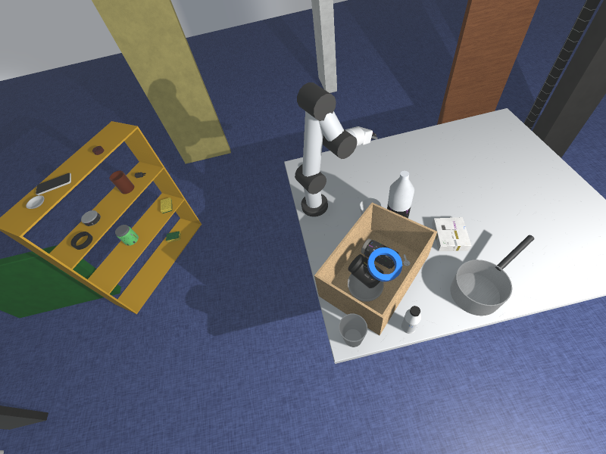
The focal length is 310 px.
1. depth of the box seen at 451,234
124 cm
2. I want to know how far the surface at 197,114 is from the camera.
243 cm
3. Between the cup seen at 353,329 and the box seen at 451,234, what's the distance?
54 cm
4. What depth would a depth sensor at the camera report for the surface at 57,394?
173 cm
